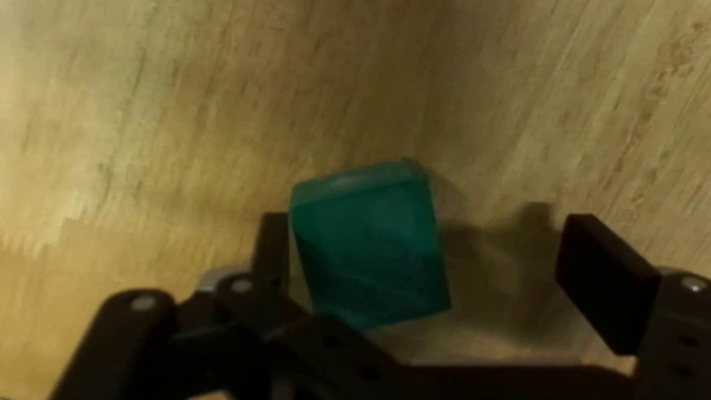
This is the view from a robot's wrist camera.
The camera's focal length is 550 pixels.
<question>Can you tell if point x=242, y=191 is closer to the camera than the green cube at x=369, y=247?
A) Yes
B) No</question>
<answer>B)</answer>
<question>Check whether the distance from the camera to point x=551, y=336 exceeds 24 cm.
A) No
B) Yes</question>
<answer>A)</answer>
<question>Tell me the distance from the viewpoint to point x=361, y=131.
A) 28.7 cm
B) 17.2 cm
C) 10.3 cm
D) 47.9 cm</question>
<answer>B)</answer>
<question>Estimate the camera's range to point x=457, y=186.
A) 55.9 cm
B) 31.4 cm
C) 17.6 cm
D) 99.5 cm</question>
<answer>C)</answer>
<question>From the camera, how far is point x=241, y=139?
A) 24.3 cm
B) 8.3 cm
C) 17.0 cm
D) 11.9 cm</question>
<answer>C)</answer>
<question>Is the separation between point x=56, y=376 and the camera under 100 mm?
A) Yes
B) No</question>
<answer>B)</answer>
